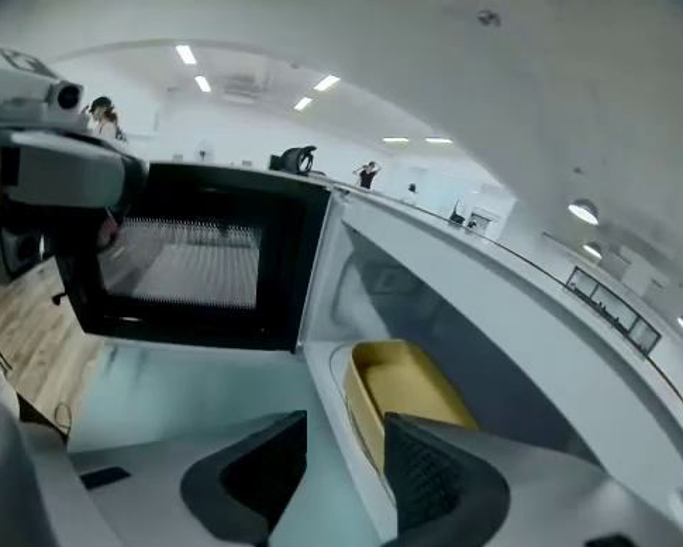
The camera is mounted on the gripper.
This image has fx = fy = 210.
[request] What depth would a depth sensor at the camera report for the shallow oblong tub at (409,385)? (in cm)
[reply] 25.8
[request] Estimate the real-world distance between the spot at (497,189) and the shallow oblong tub at (409,385). (in cm)
[reply] 619.3
[request] Am I right that the spot at (328,312) is closer to the camera than the spot at (503,196), or not? True or false?
[reply] true
[request] How far do you reckon the spot at (503,196) is from the spot at (404,403)? (in cm)
[reply] 616.9
[request] Can you tell me whether the spot at (497,189) or the spot at (171,434) is closer to the camera?
[reply] spot at (171,434)
